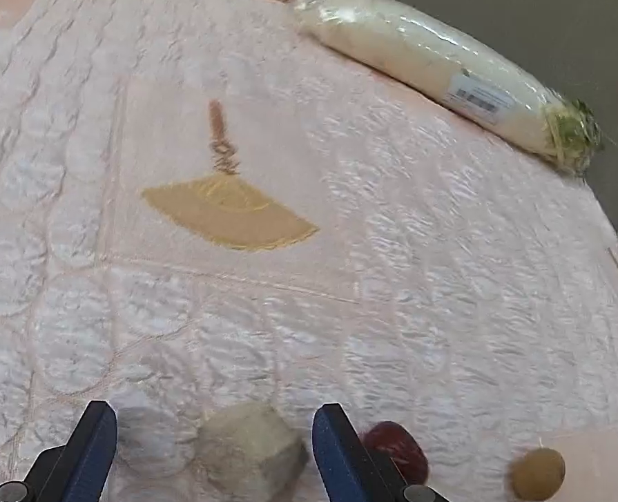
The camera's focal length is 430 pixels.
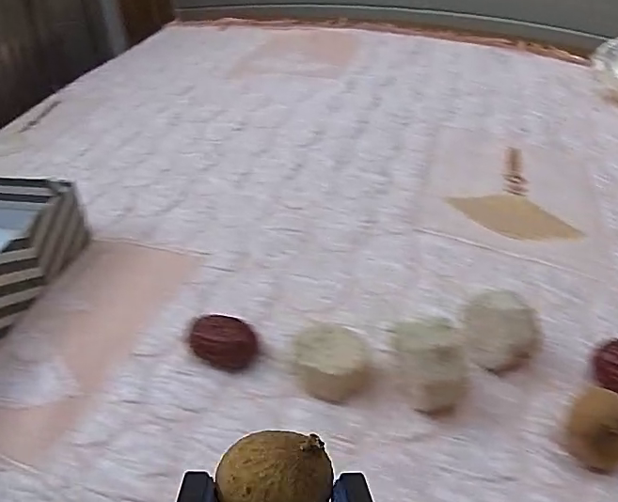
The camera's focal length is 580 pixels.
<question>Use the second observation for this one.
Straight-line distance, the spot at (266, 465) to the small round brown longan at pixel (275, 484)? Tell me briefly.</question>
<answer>Around 4 mm, point to point.</answer>
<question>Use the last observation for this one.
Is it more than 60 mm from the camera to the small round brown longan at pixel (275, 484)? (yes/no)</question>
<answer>Yes</answer>
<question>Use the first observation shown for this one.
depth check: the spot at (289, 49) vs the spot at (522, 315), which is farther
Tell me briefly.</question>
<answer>The spot at (289, 49) is farther.</answer>
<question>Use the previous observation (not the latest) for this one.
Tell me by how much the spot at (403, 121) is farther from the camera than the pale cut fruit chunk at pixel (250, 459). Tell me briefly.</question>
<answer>Looks like 200 mm.</answer>
